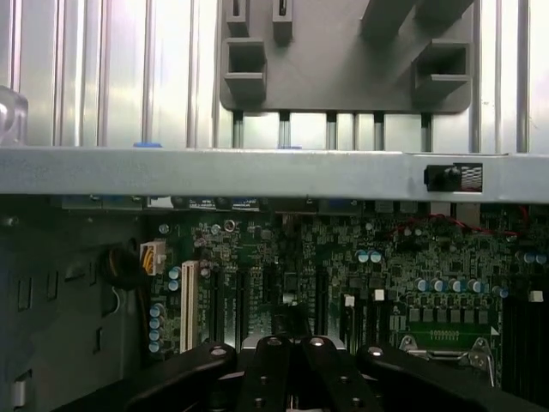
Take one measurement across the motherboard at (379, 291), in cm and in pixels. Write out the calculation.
True span ≈ 27.4 cm
Edges: (151, 285), (508, 295)
Apparent span = √((508 − 151)² + (295 − 285)²) = 357 px
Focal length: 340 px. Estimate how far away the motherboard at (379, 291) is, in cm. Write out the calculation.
Depth = focal length × true span ÷ apparent span = 340 × 27.4 ÷ 357 = 26.1 cm
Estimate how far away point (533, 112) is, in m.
0.28
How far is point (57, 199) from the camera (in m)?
0.16
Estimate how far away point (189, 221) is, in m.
0.27
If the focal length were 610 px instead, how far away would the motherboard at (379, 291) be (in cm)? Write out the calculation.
Depth = focal length × true span ÷ apparent span = 610 × 27.4 ÷ 357 = 46.8 cm
